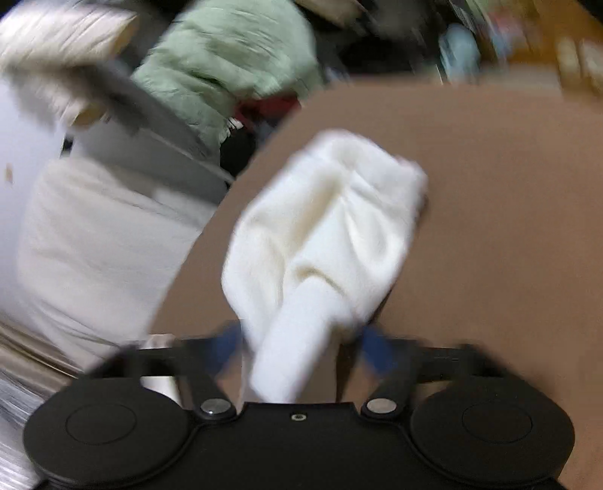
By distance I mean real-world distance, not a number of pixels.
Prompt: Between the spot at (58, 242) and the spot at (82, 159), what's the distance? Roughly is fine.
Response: approx. 28 cm

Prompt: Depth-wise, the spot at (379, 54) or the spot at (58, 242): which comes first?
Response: the spot at (58, 242)

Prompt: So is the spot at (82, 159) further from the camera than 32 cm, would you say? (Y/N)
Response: Y

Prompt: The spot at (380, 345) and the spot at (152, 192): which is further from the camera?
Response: the spot at (152, 192)

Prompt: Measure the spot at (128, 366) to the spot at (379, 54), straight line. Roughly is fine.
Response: approx. 115 cm

